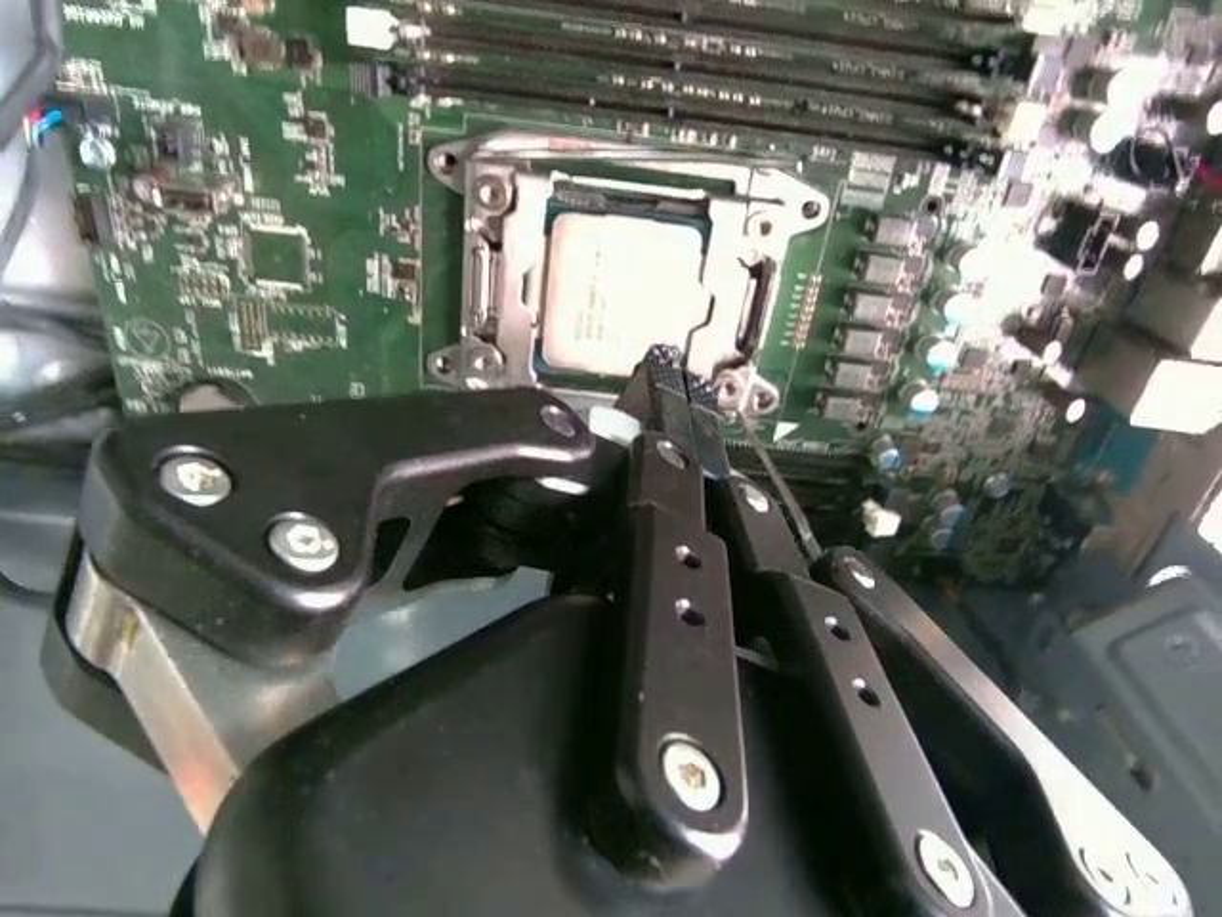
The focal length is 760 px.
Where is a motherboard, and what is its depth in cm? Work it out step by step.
Position in the image: (898, 218)
Edges: (98, 292), (1207, 292)
Size in the image = 1207 − 98 = 1109 px
True size ≈ 29.2 cm
Depth = focal length × true size / size in the image = 760 × 29.2 / 1109 = 20.0 cm
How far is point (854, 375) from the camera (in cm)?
21.5
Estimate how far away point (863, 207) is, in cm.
19.7
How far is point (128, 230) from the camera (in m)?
0.199
